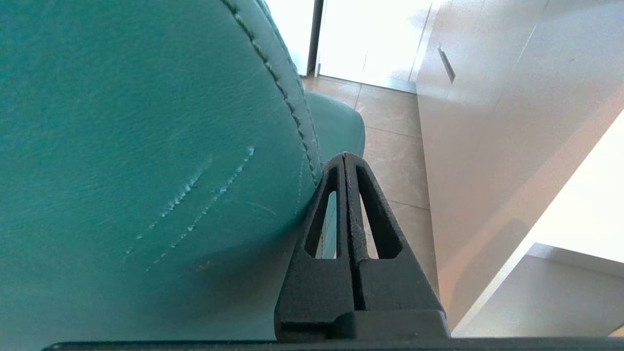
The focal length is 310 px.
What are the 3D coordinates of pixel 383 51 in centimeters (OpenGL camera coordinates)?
(41.4, 75.9, -189.3)

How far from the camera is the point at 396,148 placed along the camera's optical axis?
1429mm

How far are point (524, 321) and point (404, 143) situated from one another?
0.894 metres

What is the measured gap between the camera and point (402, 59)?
1.914 meters

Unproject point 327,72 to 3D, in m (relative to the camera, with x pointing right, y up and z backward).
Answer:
(0.081, 0.684, -2.062)

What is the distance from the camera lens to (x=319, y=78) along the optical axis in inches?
78.87

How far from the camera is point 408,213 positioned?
1.126 meters

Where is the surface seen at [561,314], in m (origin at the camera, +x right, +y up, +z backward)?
(0.567, -0.318, -0.715)

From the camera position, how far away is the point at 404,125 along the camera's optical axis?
1639mm

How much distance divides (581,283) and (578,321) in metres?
0.113

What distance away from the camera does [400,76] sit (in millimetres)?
1956

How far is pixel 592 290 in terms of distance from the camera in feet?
2.494

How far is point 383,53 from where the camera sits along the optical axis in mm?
1900

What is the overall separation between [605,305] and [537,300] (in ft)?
0.535

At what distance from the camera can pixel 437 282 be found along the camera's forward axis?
874 mm

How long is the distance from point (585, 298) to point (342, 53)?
167.6cm
